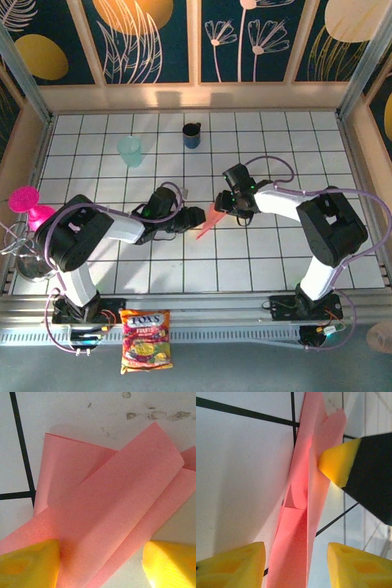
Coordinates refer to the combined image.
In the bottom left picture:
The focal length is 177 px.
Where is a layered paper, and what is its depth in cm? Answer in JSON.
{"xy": [113, 503], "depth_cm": 7.9}
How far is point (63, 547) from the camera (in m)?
0.088
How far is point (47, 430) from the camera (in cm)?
9.5
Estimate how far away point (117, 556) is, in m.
0.090
